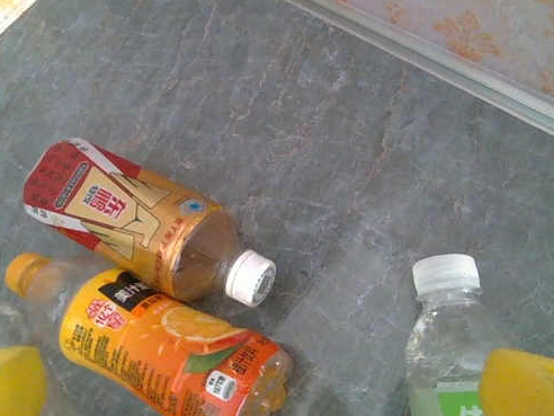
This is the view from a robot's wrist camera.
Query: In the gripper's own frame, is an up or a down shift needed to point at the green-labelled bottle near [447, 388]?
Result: To aim directly at the green-labelled bottle near [447, 388], the end effector must shift, in its own frame, down.
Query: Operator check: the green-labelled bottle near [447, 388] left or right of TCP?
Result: Right, judging by the image.
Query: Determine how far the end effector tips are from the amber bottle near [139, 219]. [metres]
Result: Distance is 0.187 m.
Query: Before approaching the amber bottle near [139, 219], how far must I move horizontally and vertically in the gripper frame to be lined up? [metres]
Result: In the tool frame, pointing the fingers straight at the amber bottle near [139, 219] calls for a shift of 0.074 m left and 0.052 m down.
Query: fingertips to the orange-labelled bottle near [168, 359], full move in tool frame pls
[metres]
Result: It's 0.049 m left, 0.100 m down and 0.100 m forward in the gripper's frame.
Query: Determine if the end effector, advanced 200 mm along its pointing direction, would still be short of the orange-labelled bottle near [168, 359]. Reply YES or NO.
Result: NO
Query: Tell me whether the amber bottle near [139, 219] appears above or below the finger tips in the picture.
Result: In the picture, the amber bottle near [139, 219] is above the finger tips.
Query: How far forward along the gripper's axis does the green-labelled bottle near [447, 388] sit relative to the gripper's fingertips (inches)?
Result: 2.7 in ahead.
